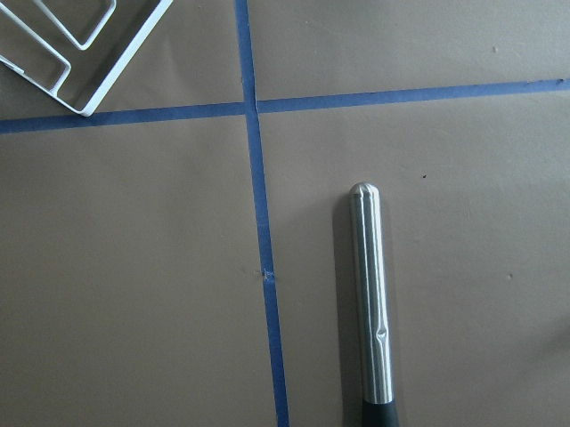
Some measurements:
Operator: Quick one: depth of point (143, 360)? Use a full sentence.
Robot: The camera sees point (143, 360) at a depth of 32.6 cm.
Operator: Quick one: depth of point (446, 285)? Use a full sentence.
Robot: The camera sees point (446, 285) at a depth of 35.0 cm.
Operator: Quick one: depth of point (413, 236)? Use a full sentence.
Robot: The camera sees point (413, 236) at a depth of 34.5 cm.
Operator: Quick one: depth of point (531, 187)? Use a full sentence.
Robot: The camera sees point (531, 187) at a depth of 35.3 cm.
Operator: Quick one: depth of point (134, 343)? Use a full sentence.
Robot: The camera sees point (134, 343) at a depth of 32.4 cm.
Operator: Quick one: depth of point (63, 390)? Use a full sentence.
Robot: The camera sees point (63, 390) at a depth of 32.0 cm.
